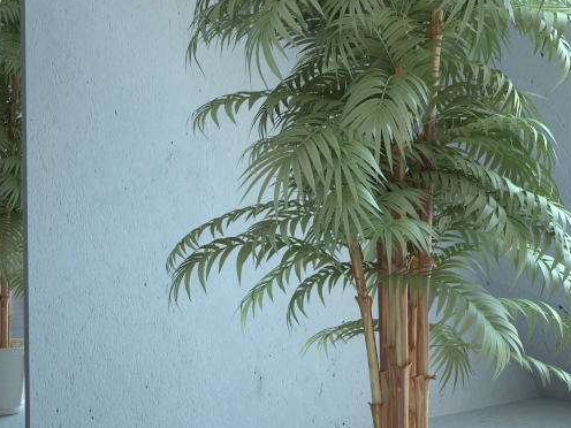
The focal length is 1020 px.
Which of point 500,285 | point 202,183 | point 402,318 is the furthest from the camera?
point 500,285

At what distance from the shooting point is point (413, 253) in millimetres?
2214

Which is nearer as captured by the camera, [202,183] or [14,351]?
[14,351]

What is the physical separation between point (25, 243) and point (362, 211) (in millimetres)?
1326

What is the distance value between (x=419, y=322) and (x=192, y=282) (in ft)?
3.64

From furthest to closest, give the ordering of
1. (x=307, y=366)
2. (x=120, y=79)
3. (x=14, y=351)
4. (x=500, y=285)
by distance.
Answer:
(x=500, y=285) → (x=307, y=366) → (x=120, y=79) → (x=14, y=351)

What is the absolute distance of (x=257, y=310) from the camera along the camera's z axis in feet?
10.9

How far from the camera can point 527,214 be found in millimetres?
2003

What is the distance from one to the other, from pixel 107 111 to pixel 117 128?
2.4 inches

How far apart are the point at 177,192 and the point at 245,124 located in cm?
34

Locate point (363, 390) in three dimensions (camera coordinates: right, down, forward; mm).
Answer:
(266, 613, 3617)

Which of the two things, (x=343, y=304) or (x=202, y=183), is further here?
(x=343, y=304)

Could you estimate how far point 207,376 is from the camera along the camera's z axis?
126 inches

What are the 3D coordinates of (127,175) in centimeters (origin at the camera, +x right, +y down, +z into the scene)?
(-47, -11, 300)

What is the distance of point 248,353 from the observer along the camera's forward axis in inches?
130

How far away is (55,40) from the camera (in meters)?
2.84

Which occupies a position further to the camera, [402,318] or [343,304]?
[343,304]

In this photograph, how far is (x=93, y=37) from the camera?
9.58 feet

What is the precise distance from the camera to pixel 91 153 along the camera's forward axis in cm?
292

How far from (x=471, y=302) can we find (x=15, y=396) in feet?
4.58

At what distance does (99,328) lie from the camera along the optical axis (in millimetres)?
2946

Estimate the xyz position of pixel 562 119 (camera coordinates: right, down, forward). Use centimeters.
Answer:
(84, -29, 319)

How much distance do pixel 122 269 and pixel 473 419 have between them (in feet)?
5.02
